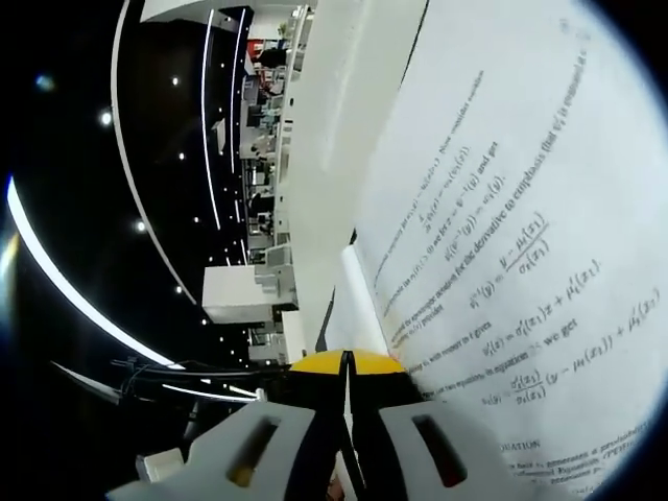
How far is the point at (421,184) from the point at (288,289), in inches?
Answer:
~154.3 inches.
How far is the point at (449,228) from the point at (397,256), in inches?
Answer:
~1.3 inches.
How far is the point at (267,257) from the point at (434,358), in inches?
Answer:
~131.3 inches.
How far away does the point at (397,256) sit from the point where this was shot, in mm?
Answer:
~93 millimeters.
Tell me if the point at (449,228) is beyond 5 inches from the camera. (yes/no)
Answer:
No.
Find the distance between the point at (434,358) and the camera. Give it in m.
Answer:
~0.068 meters.
